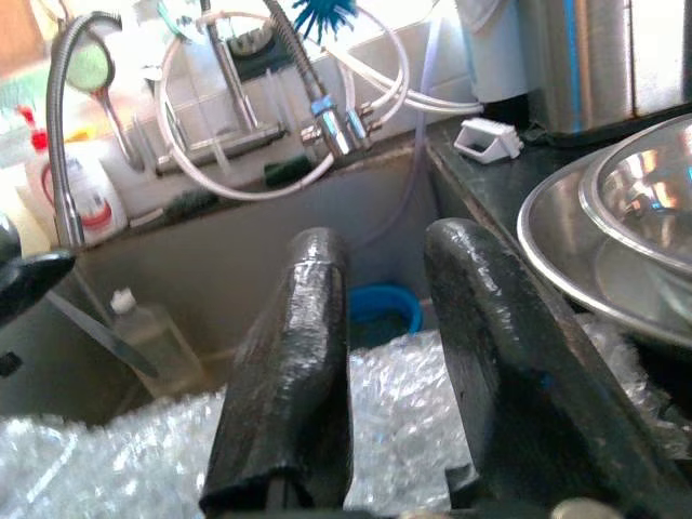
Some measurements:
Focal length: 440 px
In this picture, how far from the camera is the spot at pixel 429,173?
Options: 173.5 cm | 320.6 cm | 93.9 cm | 50.8 cm
Answer: 50.8 cm
Which object lies further away from the lens, the spot at pixel 185,434 or the spot at pixel 331,51?
Options: the spot at pixel 185,434 | the spot at pixel 331,51
Answer: the spot at pixel 331,51
If I'm looking through this camera, how far away is the spot at pixel 178,173?
Options: 96.8 cm | 56.5 cm | 33.0 cm | 165.8 cm
Answer: 56.5 cm
Any idea how far the spot at pixel 185,434 is from the spot at pixel 331,51?
Options: 146.8 cm | 42.5 cm | 97.1 cm | 64.2 cm
Answer: 42.5 cm
Compute the depth of the spot at pixel 279,221 in camera coordinates.
Options: 121.2 cm | 56.1 cm | 262.0 cm | 566.3 cm
Answer: 56.1 cm
Which is nearer to us in this shot, the spot at pixel 191,420 or the spot at pixel 291,333?
Options: the spot at pixel 291,333 | the spot at pixel 191,420
Answer: the spot at pixel 291,333
Distance of the spot at pixel 191,420 relative to the spot at pixel 291,333?
Options: 5.7 cm | 11.5 cm
Answer: 11.5 cm
Measure how far the spot at pixel 178,173 and the spot at pixel 429,173 are from each other.
Options: 32.1 cm | 51.4 cm | 82.1 cm | 20.1 cm
Answer: 32.1 cm
